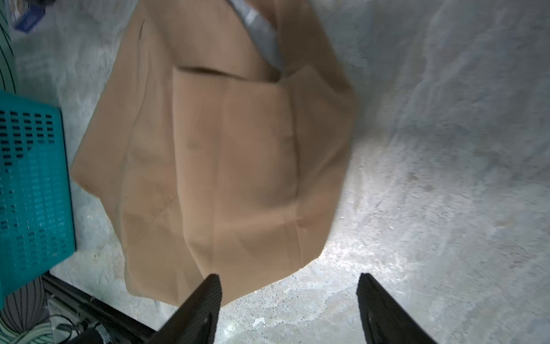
| farther of the surface at [415, 71] and the surface at [64, 226] | The surface at [64, 226]. |
| closer: the surface at [257, 310] or the surface at [459, 91] | The surface at [459, 91]. |
| the surface at [432, 72] distance from lens | 0.138 metres. |
| distance from the surface at [415, 71] to the surface at [454, 44] | 0.026 metres. |
